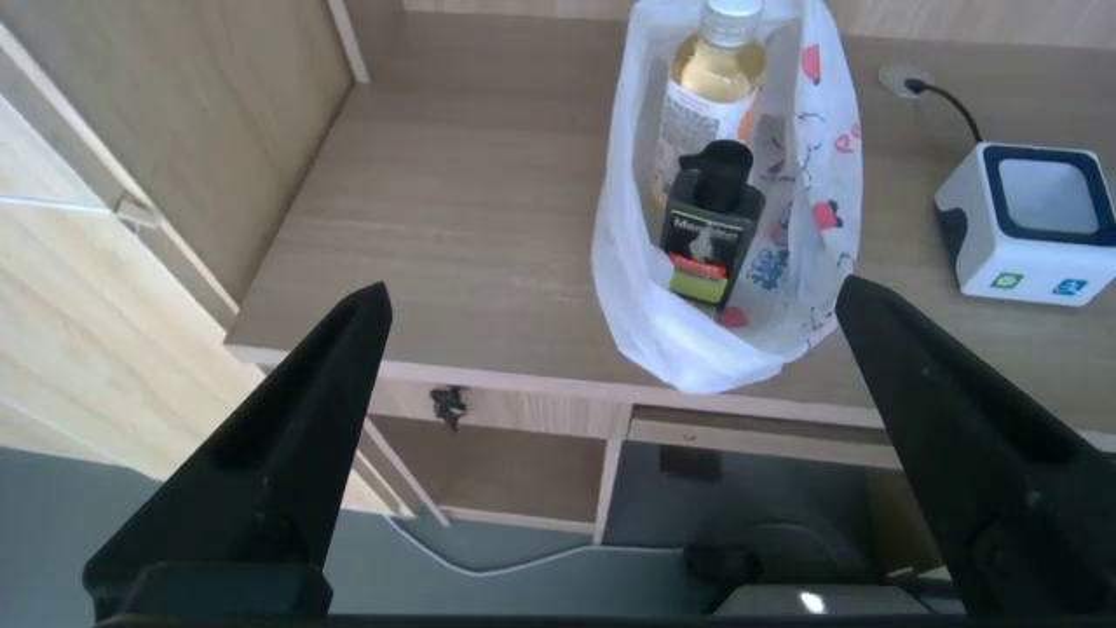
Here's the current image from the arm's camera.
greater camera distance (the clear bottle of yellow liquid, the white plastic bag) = The white plastic bag
